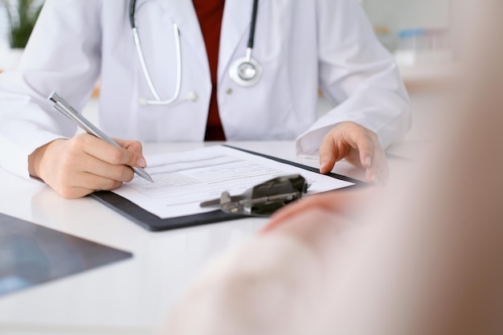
Let's figure out how wide the stethoscope chest piece is. (in centimeters) No need to be exact.

5 centimeters

Along whichever side is longest, how long is the silver pen at column 88, row 127? (in centimeters) No need to be exact.

14 centimeters

width of the silver pen at column 88, row 127? (in centimeters) No need to be exact.

1 centimeter

Estimate the camera's range to the silver pen at column 88, row 127. (in centimeters) No need to be exact.

87 centimeters

In the real world, how long is the black clipboard? (in centimeters) No need to be exact.

26 centimeters

How far back from the lens is the stethoscope chest piece? (in centimeters) No need to be exact.

132 centimeters

